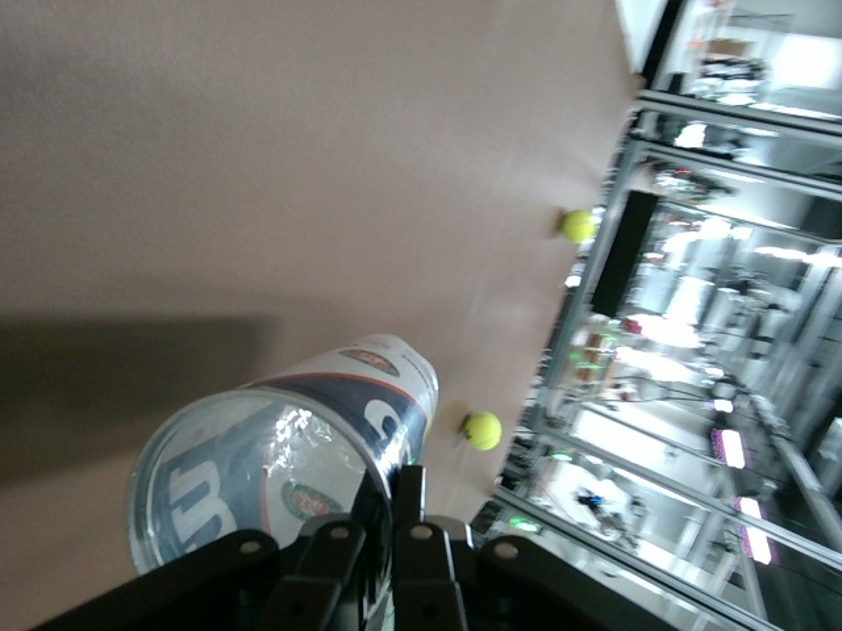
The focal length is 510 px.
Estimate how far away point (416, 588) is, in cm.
9.5
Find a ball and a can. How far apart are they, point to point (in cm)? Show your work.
Ball: at (480, 427), depth ~ 90.9 cm
Can: at (270, 454), depth ~ 20.7 cm
Gap across the image ~ 21.2 cm
Depth gap = 90.9 - 20.7 = 70.2 cm
Total distance = sqrt(gap across the image**2 + depth gap**2) = sqrt(21.2**2 + 70.2**2) = 73.3 cm
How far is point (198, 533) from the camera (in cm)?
16.9
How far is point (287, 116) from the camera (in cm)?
28.4
